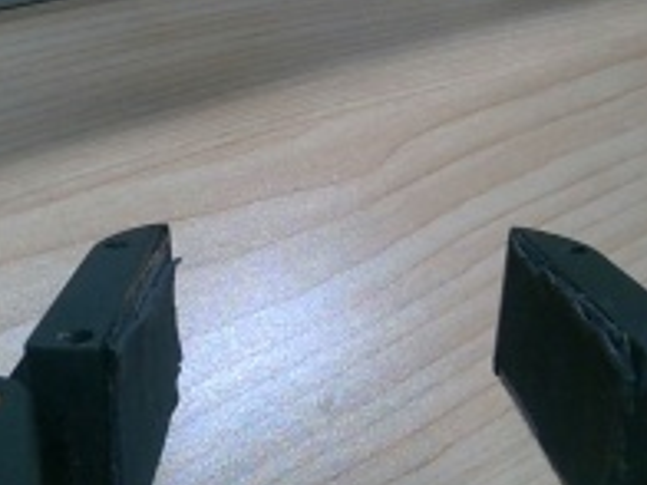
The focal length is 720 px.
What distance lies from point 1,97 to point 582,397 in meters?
0.140

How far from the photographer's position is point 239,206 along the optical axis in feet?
0.547

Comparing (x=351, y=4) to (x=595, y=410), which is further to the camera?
(x=351, y=4)

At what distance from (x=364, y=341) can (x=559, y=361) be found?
6.8 cm

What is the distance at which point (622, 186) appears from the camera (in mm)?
206

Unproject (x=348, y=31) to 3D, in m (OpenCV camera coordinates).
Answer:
(0.007, -0.059, 0.207)

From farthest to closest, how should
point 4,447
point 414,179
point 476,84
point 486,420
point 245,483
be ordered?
point 476,84 > point 414,179 > point 486,420 > point 245,483 > point 4,447

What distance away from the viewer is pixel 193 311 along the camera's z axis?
15.0 centimetres

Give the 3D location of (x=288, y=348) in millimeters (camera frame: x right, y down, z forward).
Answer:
(-8, 23, 152)

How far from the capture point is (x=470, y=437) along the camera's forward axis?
0.153 metres

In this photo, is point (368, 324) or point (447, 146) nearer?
point (368, 324)

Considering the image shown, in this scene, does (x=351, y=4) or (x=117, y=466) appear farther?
(x=351, y=4)

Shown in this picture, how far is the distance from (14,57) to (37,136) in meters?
0.024

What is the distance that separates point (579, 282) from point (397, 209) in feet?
0.292

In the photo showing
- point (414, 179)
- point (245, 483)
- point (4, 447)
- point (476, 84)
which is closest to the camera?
point (4, 447)

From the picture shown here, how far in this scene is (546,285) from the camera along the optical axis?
0.319 feet

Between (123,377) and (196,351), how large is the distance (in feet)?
0.220

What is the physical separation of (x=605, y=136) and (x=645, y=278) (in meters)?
0.047

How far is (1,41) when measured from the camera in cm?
17.2

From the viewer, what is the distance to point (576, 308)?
8.9 cm

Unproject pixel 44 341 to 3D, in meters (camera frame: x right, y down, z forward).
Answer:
(-0.030, 0.011, 0.076)

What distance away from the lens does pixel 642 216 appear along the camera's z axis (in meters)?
0.202

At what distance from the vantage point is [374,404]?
0.494 ft
